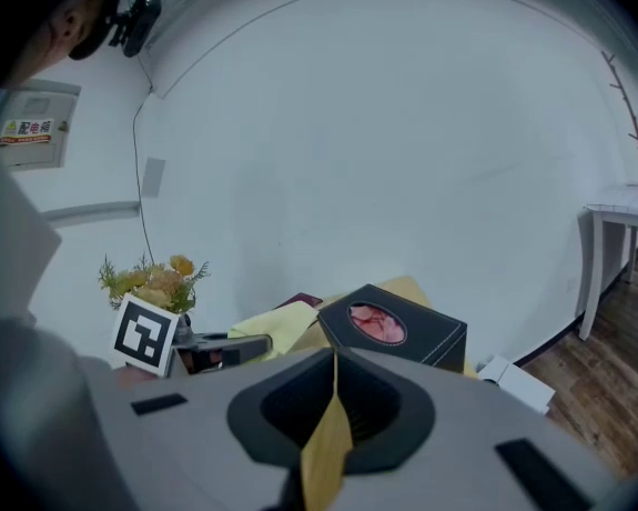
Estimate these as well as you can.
Q: What's the distance to pixel x=252, y=237 from the camera position? Answer in m. Roughly is fine.
A: 0.58
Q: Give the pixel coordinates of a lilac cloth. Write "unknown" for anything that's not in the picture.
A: unknown
Q: depth of pixel x=238, y=186 relative to the box @ x=390, y=328, how much more
Answer in m. Roughly is fine. Write "unknown" for anything that's not in the picture.
A: 0.38
